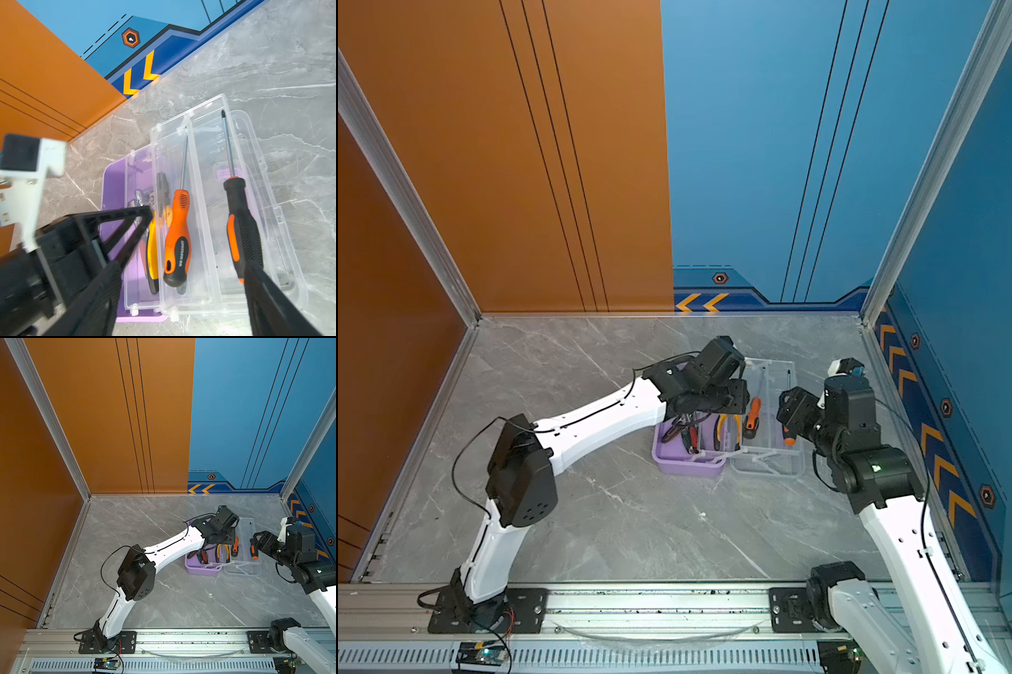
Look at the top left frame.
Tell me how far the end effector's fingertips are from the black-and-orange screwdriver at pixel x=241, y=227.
109 mm
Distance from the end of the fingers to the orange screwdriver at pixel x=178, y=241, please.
125 mm
